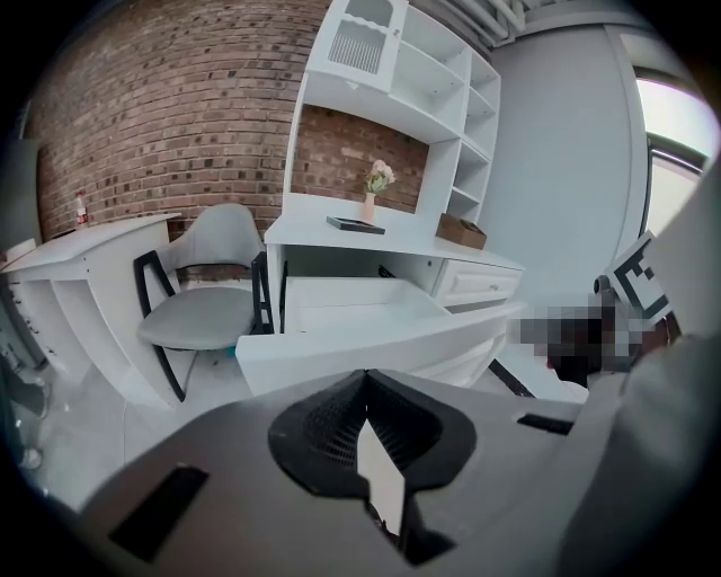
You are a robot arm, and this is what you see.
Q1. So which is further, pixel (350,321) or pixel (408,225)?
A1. pixel (408,225)

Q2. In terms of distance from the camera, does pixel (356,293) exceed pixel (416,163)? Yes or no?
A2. no

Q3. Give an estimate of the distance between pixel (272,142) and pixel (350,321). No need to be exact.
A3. around 877 mm

